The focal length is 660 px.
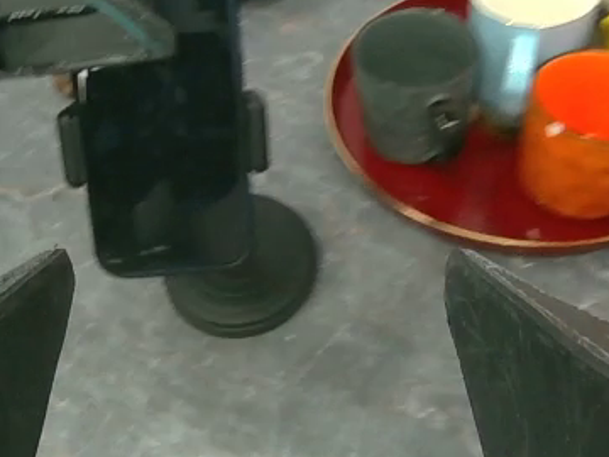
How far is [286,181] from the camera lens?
0.528 m

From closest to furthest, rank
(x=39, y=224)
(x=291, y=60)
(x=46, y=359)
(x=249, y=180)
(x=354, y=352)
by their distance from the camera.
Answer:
(x=46, y=359) < (x=249, y=180) < (x=354, y=352) < (x=39, y=224) < (x=291, y=60)

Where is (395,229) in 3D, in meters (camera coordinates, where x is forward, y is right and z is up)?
(0.490, 0.066, 0.000)

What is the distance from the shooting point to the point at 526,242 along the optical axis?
440 millimetres

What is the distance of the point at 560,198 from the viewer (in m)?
0.459

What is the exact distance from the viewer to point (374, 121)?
0.492 meters

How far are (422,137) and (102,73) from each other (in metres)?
0.270

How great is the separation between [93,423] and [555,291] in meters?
0.312

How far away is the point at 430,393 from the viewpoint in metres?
0.416

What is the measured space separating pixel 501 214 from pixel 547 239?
3.6 centimetres

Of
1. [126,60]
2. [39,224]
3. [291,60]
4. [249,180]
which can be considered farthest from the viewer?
[291,60]

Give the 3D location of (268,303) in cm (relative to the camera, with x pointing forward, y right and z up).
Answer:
(44.9, -2.5, -5.0)

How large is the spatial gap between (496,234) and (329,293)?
0.124 meters

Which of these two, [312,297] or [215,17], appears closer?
[215,17]

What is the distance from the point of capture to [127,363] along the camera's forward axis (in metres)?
0.450

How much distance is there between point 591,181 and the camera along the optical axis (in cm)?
43.3

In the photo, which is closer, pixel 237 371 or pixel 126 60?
pixel 126 60

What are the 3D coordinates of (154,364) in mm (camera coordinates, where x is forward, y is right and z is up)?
(447, -101, -91)

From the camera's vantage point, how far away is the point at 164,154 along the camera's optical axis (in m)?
0.289

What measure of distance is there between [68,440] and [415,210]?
283mm

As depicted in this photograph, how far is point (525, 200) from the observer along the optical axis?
1.595 feet

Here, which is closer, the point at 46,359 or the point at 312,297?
the point at 46,359

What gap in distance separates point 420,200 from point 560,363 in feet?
1.328
